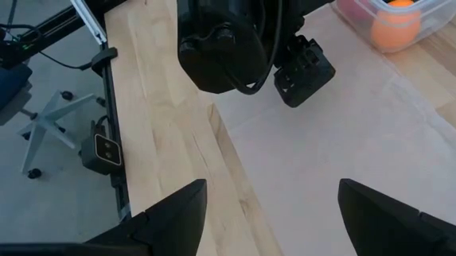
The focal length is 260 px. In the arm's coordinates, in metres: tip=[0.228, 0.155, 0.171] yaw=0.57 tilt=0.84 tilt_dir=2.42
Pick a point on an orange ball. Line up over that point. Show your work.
Orange ball: at (396, 27)
Spot straight below the gripper: (316, 235)
Offset right in the picture ≈ 0.120 m
Offset up in the picture ≈ 0.225 m
Picture right, in the arm's axes = (cos(yaw), sin(yaw)) = (cos(0.57), sin(0.57)) = (0.842, 0.540)
Picture up, in the arm's axes = (-sin(yaw), cos(yaw)) = (-0.540, 0.842)
Move = offset right × picture right + offset up × picture up = 0.120 × (0.842, 0.540) + 0.225 × (-0.540, 0.842) = (-0.020, 0.254) m
Target = tip + move = (0.228, 0.155) + (-0.020, 0.254) = (0.208, 0.409) m
Length of the move = √((-0.020)² + 0.254²) = 0.255 m
Already lined up (within 0.02 m)? 0.255 ≥ 0.02, so no
